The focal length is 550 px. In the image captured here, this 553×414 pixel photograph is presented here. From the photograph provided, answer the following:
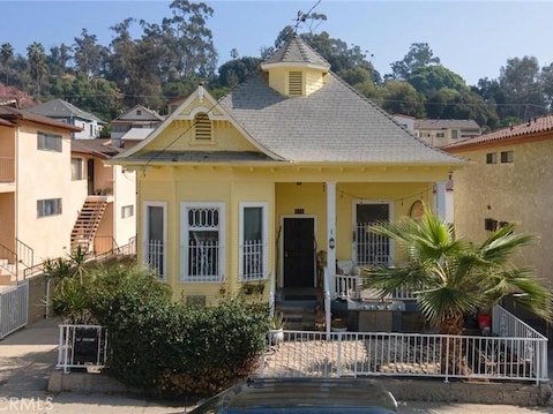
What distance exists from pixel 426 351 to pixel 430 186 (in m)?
6.01

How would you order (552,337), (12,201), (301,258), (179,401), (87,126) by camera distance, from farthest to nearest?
(87,126) > (12,201) > (301,258) > (552,337) > (179,401)

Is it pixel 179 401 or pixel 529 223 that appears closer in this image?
pixel 179 401

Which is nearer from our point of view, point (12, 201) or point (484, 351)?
point (484, 351)

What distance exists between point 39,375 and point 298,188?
852cm

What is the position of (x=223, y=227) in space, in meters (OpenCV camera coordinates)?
(-1.34, 0.52, 14.00)

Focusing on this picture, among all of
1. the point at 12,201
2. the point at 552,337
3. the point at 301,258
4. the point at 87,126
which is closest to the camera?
the point at 552,337

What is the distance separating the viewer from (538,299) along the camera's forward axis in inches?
381

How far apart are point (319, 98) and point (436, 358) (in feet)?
29.8

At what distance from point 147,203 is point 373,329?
6664mm

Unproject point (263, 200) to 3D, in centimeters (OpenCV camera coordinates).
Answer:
(-33, -18, 1458)

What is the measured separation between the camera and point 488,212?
2119 centimetres

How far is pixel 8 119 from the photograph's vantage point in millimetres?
20700

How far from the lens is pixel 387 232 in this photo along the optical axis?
10690mm

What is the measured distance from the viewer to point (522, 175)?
58.8 ft

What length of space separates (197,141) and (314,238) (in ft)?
15.4

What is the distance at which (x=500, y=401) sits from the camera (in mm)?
10218

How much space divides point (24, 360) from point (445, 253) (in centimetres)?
967

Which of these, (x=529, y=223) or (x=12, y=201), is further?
(x=12, y=201)

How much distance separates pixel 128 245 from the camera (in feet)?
97.7

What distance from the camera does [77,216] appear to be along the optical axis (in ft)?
91.4

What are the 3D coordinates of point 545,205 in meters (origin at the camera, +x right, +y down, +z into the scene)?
(7.94, -0.03, 16.25)

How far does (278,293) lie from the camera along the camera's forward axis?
15.4m
